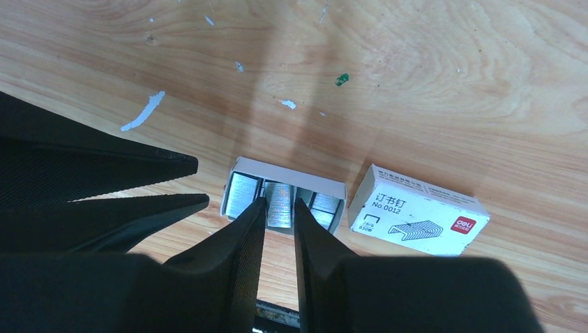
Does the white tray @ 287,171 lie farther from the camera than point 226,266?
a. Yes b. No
a
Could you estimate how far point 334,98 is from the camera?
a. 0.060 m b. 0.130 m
b
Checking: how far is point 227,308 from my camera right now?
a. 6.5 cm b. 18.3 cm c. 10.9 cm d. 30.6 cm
a
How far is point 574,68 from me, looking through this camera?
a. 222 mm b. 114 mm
b
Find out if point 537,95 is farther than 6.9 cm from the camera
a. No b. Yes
b
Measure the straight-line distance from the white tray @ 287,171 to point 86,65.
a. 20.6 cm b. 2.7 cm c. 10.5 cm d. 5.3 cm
c
